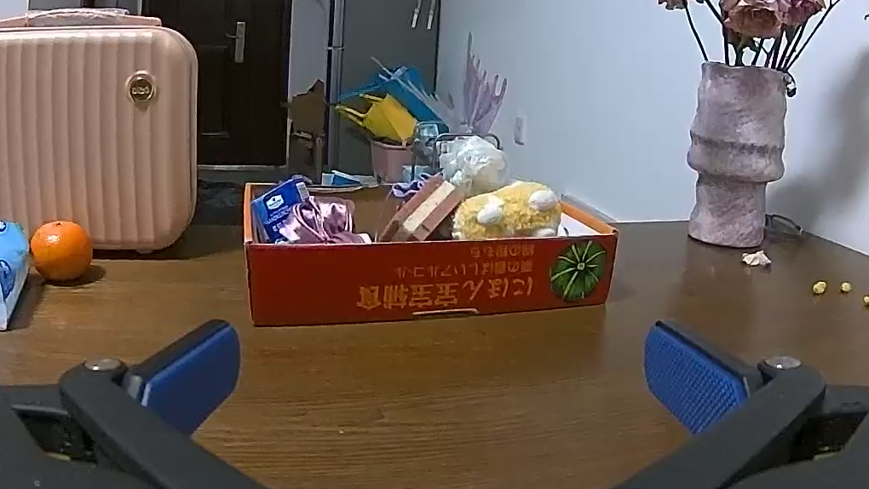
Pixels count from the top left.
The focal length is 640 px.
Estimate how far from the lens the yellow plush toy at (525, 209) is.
55.9 centimeters.

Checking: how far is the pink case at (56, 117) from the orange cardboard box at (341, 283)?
34.5 centimeters.

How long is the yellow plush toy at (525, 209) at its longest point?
9.4 centimeters.

